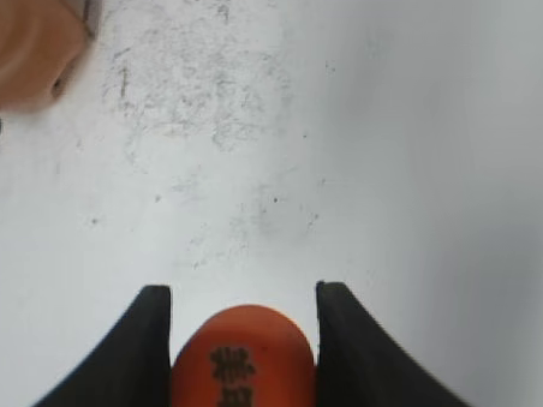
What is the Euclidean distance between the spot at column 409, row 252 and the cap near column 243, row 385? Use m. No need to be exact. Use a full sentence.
Taking depth into account, the spot at column 409, row 252 and the cap near column 243, row 385 are 0.14 m apart.
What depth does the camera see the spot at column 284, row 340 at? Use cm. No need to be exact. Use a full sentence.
From where the picture was taken, the spot at column 284, row 340 is about 11 cm away.
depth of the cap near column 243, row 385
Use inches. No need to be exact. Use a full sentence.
The cap near column 243, row 385 sits 4 in from the camera.
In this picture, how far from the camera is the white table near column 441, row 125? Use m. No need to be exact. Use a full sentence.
From the lens, the white table near column 441, row 125 is about 0.23 m away.
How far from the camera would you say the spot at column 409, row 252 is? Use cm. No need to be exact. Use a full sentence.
The depth of the spot at column 409, row 252 is 23 cm.
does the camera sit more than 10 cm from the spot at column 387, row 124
yes
